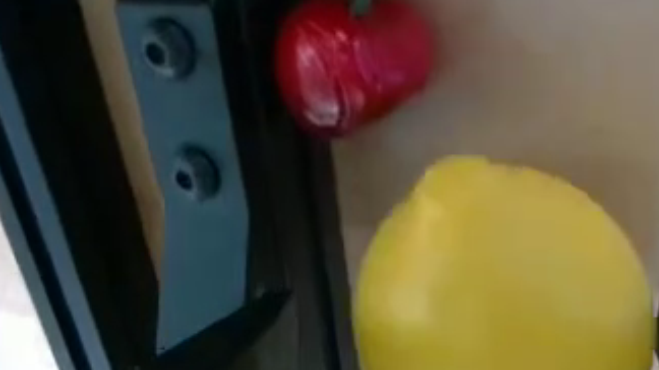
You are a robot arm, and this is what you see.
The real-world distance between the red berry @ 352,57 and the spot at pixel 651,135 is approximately 2 inches.
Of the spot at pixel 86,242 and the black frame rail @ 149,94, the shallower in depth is the black frame rail @ 149,94.
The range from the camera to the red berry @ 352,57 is 4 inches.
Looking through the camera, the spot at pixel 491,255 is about 4 inches away.
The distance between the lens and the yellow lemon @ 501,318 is 3 inches.
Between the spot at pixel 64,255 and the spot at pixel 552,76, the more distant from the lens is the spot at pixel 64,255.
